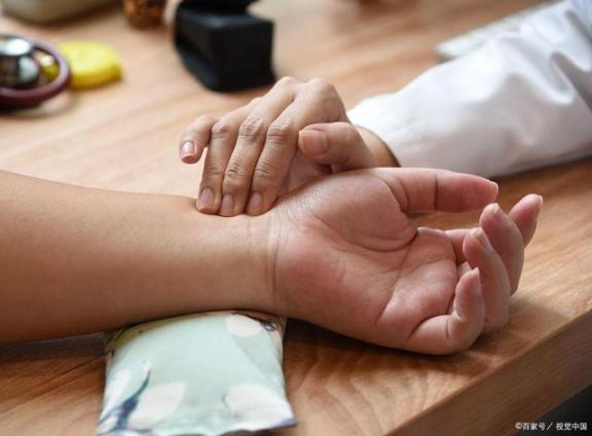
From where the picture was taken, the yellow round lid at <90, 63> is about 93 cm away.
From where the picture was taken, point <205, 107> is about 89 cm away.
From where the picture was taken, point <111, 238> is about 63 cm away.
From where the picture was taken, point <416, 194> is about 66 cm away.
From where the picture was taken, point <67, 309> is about 62 cm away.
